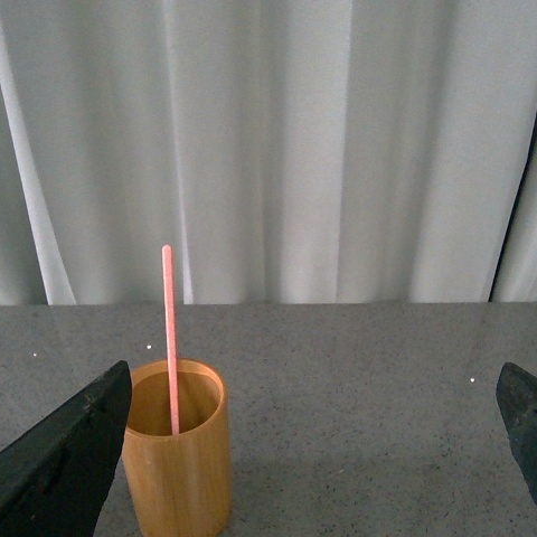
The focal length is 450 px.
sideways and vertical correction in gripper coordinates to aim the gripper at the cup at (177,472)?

left: 7.0 cm; down: 19.3 cm

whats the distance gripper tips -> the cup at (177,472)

23.5 cm

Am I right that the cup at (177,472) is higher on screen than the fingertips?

no

